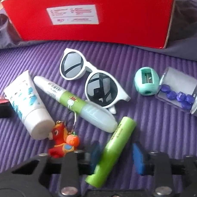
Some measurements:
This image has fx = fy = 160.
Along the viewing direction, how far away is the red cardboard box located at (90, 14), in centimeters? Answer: Around 19.5 centimeters.
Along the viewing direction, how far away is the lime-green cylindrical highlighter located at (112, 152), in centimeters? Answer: Around 15.2 centimeters.
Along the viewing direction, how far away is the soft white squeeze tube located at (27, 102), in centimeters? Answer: Around 17.6 centimeters.
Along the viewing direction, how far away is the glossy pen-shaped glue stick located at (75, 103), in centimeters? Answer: Around 18.1 centimeters.
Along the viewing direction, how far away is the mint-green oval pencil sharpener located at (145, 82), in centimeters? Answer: Around 19.1 centimeters.
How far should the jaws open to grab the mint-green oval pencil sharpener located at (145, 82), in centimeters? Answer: Probably around 3.2 centimeters.
